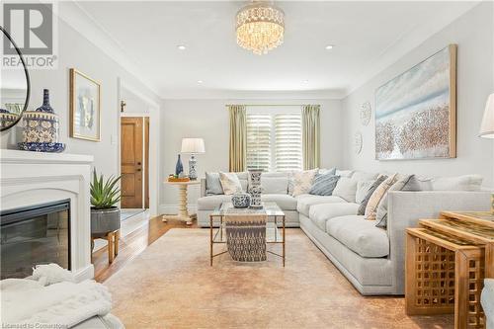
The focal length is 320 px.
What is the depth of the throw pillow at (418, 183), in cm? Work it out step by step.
Edges: (401, 188), (432, 188)
Real size ≈ 25.1 cm
Size in pixels = 432 - 401 = 31 px
Depth = focal length · real size / size in pixels = 320 · 25.1 / 31 = 259.1 cm
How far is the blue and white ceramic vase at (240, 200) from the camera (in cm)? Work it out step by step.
Edges: (231, 200), (250, 200)
Real size ≈ 21.6 cm
Size in pixels = 250 - 231 = 19 px
Depth = focal length · real size / size in pixels = 320 · 21.6 / 19 = 363.8 cm
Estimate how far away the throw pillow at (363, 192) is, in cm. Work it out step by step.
Edges: (369, 179), (356, 202)
Real size ≈ 33.8 cm
Size in pixels = √((369 - 356)² + (202 - 179)²) = 26 px
Depth = focal length · real size / size in pixels = 320 · 33.8 / 26 = 416.0 cm
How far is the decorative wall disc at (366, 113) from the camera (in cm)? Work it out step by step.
Edges: (365, 101), (365, 125)
Real size ≈ 39.8 cm
Size in pixels = 125 - 101 = 24 px
Depth = focal length · real size / size in pixels = 320 · 39.8 / 24 = 530.7 cm
